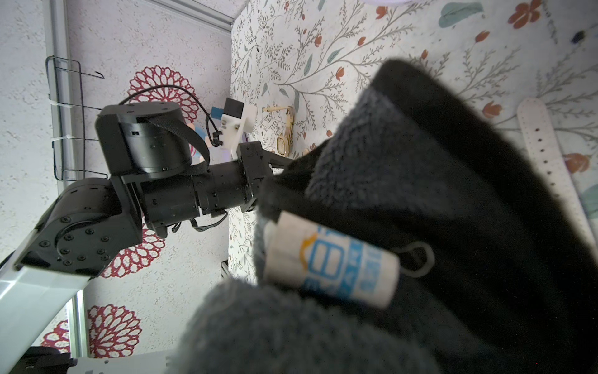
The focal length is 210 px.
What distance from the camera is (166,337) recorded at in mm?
680

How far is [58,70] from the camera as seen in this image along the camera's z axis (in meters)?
0.449

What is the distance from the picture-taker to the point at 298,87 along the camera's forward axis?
358 millimetres

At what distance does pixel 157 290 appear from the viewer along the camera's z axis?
2.125 feet

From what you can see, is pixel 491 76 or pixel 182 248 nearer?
pixel 491 76

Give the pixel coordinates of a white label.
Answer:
[330,269]

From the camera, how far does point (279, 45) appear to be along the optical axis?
1.315 feet

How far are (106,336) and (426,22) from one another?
3.055 feet

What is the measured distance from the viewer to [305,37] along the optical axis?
338 mm

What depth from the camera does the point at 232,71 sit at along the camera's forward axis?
0.605 m

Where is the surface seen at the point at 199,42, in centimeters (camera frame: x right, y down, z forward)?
(-28.9, -39.3, 62.4)

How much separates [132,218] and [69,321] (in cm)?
60.1

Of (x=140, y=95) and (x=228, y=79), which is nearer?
(x=140, y=95)

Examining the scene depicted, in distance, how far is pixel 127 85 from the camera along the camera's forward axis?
54.0cm

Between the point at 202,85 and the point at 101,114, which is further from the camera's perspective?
the point at 202,85

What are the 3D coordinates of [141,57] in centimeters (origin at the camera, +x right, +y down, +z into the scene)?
(-40.9, -30.9, 55.0)

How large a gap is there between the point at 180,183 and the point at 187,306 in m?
0.666

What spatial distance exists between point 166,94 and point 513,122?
0.712 metres
